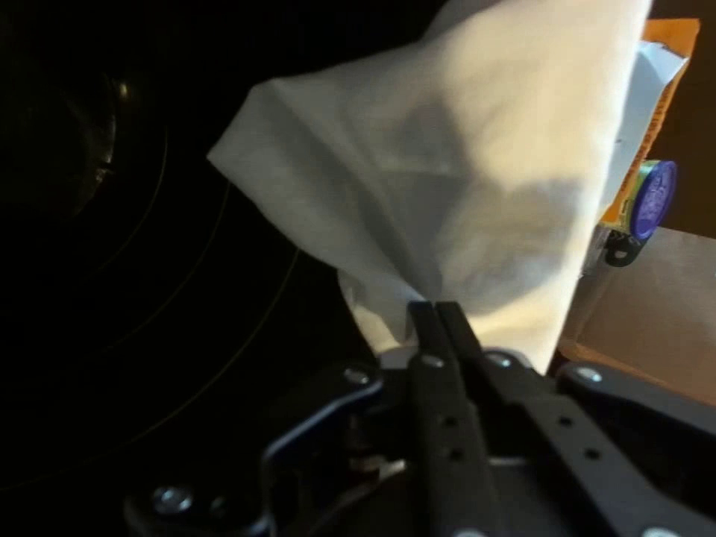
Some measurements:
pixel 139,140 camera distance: 317 mm
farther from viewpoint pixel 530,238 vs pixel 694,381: pixel 694,381
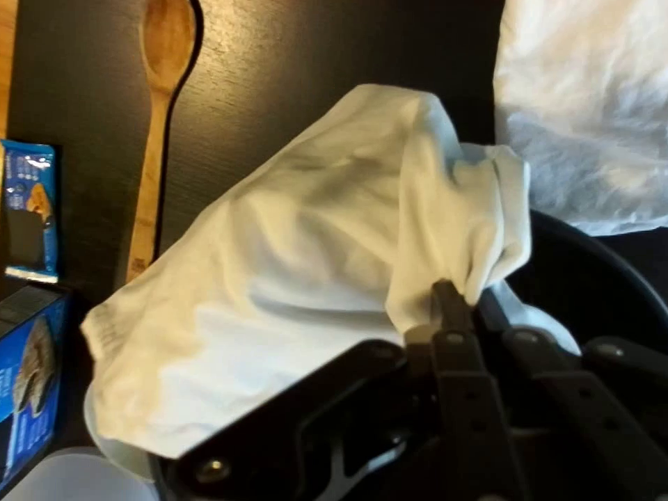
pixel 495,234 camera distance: 151 mm
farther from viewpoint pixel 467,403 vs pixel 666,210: pixel 666,210
